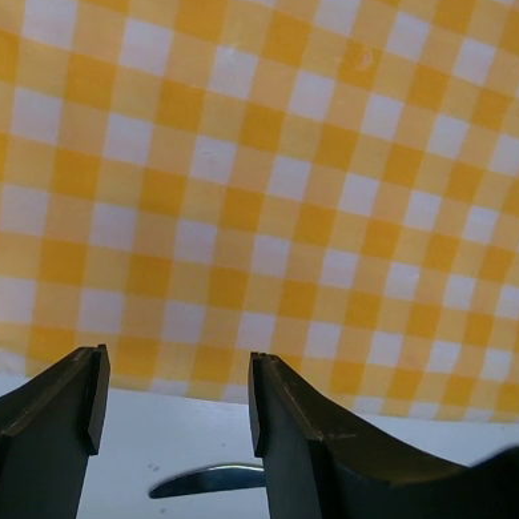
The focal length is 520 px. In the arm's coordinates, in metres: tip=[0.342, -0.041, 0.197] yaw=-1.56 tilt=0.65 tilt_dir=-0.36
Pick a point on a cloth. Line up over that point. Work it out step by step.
Cloth: at (350, 178)
Going straight down, the gripper lands at: (110, 253)
Offset right in the picture ~ 0.157 m
Offset up in the picture ~ 0.042 m
Picture right, in the arm's axes = (cos(yaw), sin(yaw)) = (cos(-1.56), sin(-1.56)) = (0.011, -1.000)
Picture up, in the arm's axes = (-sin(yaw), cos(yaw)) = (1.000, 0.011)
Move = offset right * picture right + offset up * picture up = 0.157 * (0.011, -1.000) + 0.042 * (1.000, 0.011) = (0.044, -0.157) m
Goal = tip + move = (0.342, -0.041) + (0.044, -0.157) = (0.386, -0.198) m
Distance to move = sqrt(0.044**2 + (-0.157)**2) = 0.163 m
Lined up before the move (within 0.02 m)? 0.163 >= 0.02, so no
